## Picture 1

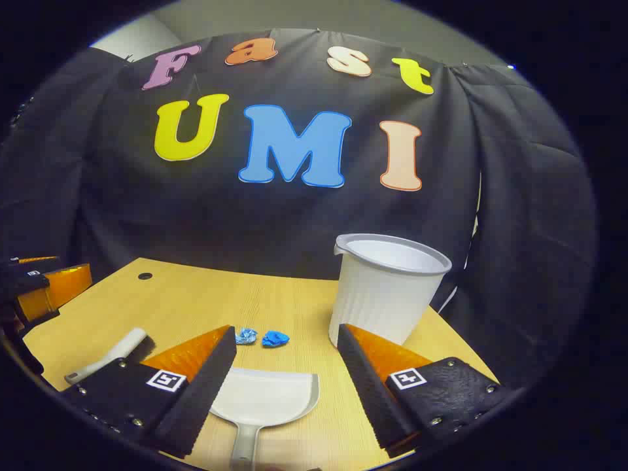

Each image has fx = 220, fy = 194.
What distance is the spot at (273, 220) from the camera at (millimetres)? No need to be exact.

655

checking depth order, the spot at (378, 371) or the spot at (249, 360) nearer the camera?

spot at (378, 371)

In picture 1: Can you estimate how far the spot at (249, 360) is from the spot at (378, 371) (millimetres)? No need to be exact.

333

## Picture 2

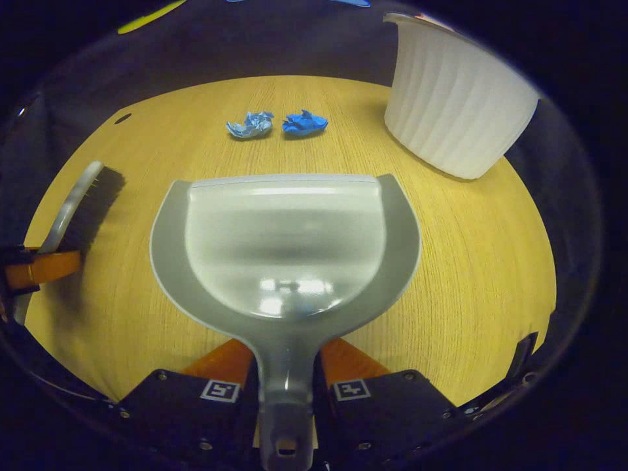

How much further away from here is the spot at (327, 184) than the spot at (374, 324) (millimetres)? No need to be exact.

36

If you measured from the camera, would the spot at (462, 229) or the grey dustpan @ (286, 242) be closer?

grey dustpan @ (286, 242)

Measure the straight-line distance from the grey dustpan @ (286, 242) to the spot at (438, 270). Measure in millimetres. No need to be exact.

139

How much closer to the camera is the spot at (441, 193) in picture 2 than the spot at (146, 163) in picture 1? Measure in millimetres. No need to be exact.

327

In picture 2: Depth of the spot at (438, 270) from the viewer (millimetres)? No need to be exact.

164

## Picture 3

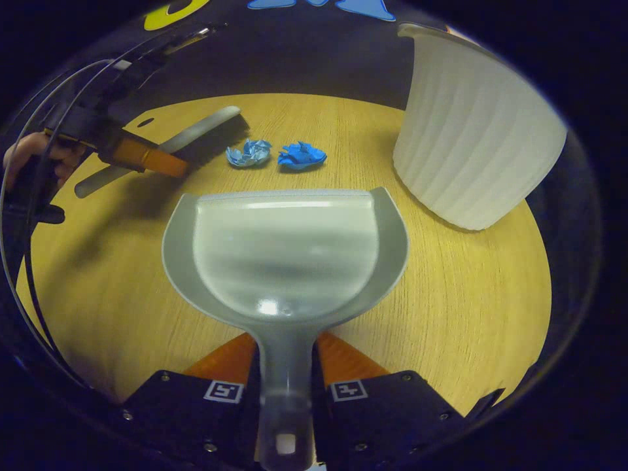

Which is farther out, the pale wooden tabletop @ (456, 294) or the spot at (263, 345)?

pale wooden tabletop @ (456, 294)

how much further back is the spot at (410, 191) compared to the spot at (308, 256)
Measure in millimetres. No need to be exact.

74

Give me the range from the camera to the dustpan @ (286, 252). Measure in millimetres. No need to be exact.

159

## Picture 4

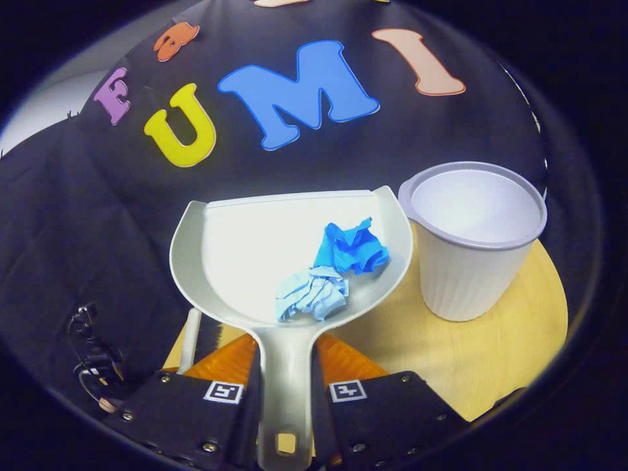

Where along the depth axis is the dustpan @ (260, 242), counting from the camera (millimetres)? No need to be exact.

165

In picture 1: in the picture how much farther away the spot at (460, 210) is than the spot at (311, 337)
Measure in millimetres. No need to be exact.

322

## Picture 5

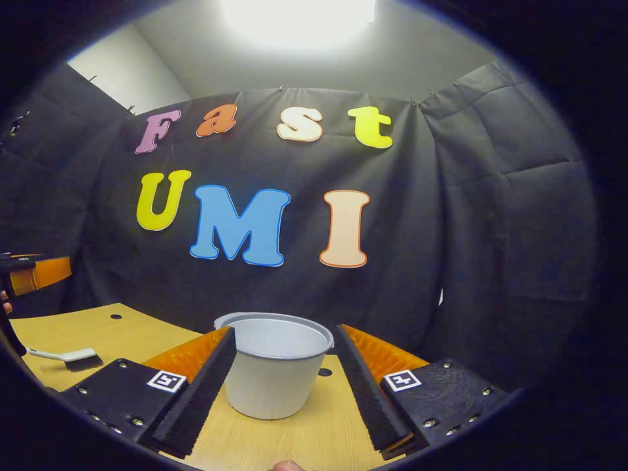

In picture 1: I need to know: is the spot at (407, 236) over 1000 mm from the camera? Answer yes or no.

no

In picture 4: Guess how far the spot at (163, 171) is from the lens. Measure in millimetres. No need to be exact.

541

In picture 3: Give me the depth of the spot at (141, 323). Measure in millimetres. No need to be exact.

127

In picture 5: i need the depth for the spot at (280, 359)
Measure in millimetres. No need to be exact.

231

